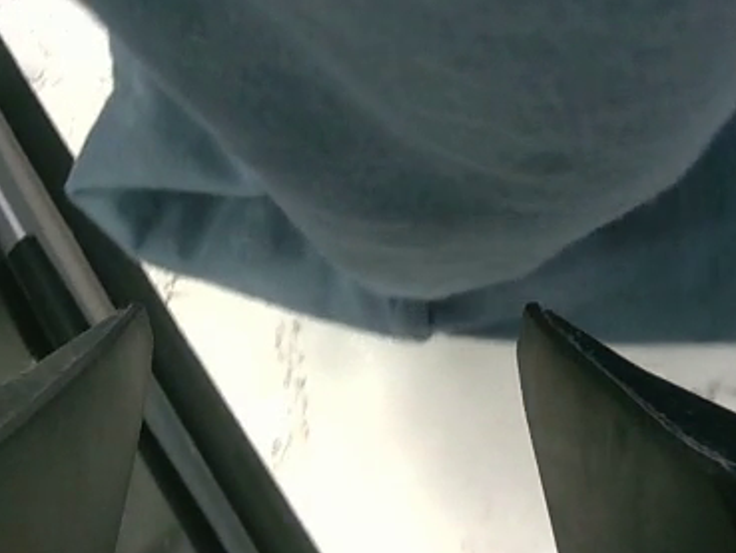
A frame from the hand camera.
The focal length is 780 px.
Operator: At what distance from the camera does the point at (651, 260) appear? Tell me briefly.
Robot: Close to 15.7 centimetres.
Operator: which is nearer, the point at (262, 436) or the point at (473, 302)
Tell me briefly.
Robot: That would be the point at (473, 302).
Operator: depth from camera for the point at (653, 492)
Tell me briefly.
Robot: Roughly 9.1 centimetres from the viewpoint.
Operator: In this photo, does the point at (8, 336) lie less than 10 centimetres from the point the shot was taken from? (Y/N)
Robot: N
